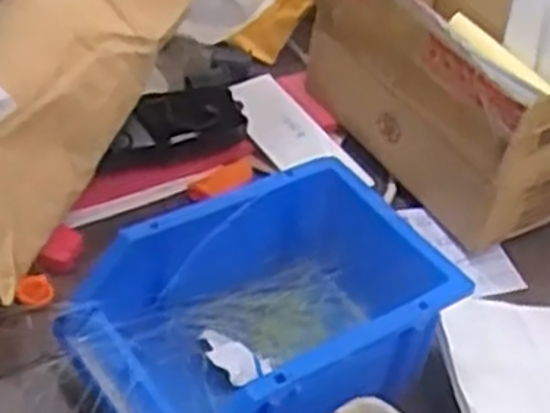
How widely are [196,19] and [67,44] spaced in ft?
0.341

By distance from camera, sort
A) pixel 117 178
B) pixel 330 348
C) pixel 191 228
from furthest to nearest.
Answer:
pixel 117 178, pixel 191 228, pixel 330 348

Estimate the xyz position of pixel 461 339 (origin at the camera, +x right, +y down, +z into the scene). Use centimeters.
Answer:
(10.6, 7.5, 54.1)

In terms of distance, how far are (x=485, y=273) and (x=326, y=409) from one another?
0.602 feet

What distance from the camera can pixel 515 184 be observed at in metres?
0.574

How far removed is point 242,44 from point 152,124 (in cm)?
13.8

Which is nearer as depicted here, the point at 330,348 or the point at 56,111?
the point at 330,348

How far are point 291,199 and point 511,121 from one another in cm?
13.3

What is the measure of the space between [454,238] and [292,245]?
0.144 meters

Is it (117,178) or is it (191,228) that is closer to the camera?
(191,228)

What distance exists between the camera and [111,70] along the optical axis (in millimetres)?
549

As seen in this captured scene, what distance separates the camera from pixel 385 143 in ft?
2.125

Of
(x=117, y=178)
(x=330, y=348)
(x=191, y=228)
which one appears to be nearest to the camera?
(x=330, y=348)

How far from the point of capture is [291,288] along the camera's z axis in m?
0.562

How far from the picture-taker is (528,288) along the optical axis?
1.965 feet

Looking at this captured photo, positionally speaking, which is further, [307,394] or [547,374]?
[547,374]

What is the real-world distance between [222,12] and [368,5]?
0.098m

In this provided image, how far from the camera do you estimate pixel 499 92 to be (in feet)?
1.754

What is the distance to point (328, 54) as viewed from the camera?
68.7 centimetres

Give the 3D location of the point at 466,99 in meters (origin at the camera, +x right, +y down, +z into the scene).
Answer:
(0.115, -0.064, 0.564)

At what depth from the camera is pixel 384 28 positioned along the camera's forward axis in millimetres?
604

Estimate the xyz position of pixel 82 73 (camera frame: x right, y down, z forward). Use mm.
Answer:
(-111, -77, 539)

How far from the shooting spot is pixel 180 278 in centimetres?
51.2
